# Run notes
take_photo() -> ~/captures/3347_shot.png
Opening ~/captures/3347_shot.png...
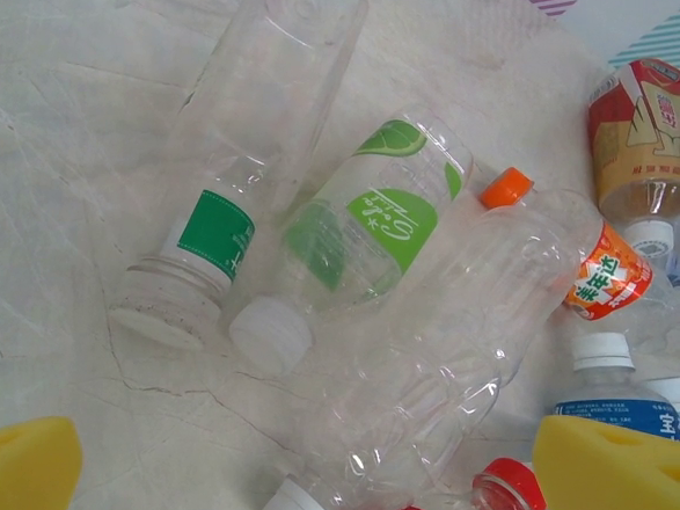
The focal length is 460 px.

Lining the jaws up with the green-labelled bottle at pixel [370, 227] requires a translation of 3 centimetres right and 0 centimetres up.
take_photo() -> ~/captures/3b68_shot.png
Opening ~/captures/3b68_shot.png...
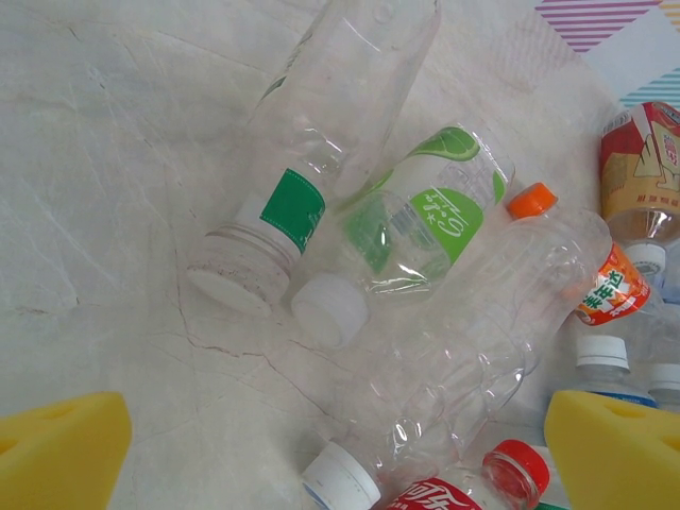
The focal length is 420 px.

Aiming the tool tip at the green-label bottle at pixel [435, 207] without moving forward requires 5 centimetres right and 0 centimetres up.
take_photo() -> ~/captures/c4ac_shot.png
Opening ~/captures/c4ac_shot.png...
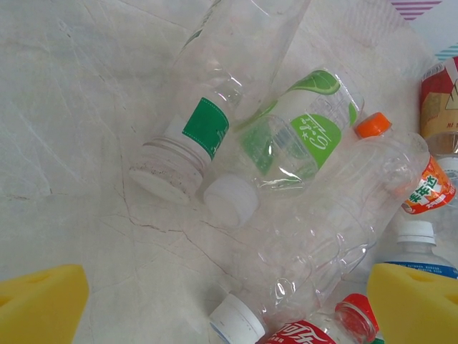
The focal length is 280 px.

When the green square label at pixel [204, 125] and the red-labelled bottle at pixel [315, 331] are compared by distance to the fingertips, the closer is the green square label.
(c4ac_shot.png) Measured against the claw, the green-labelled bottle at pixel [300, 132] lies right.
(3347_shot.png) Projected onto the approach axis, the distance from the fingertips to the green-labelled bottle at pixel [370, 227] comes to 12 centimetres.
